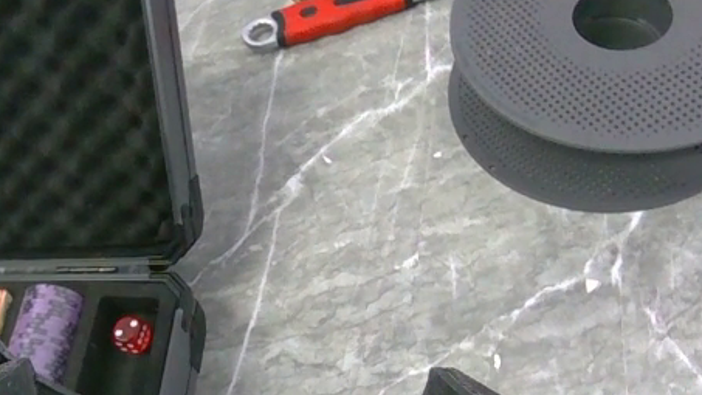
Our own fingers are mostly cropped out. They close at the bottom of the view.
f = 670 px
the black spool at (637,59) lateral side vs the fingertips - Right.
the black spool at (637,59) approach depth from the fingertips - 275 millimeters.
